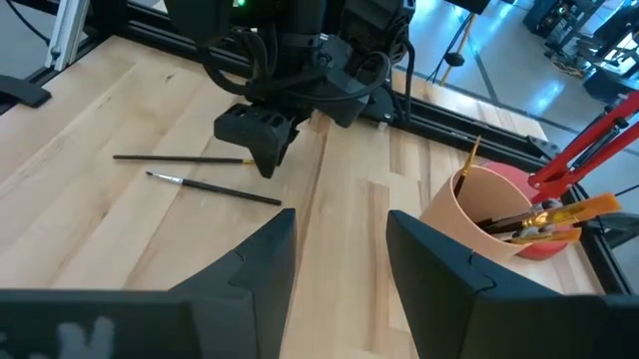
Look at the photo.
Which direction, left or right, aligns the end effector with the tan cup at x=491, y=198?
right
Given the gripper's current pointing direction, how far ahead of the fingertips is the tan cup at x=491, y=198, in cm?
16.1 centimetres
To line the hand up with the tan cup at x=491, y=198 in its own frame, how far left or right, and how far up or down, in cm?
14.1 centimetres to the right, 5.7 centimetres down
